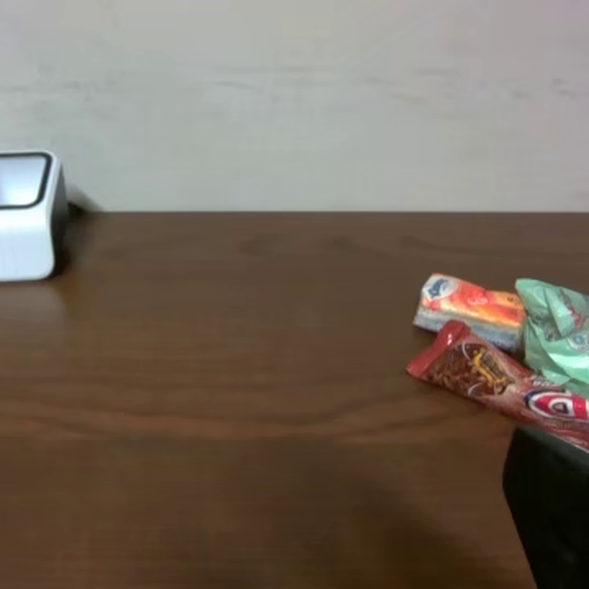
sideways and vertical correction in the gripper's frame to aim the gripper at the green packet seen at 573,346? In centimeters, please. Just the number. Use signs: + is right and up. [+22.1, -9.9]
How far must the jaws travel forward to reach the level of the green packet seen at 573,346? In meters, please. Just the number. 0.221
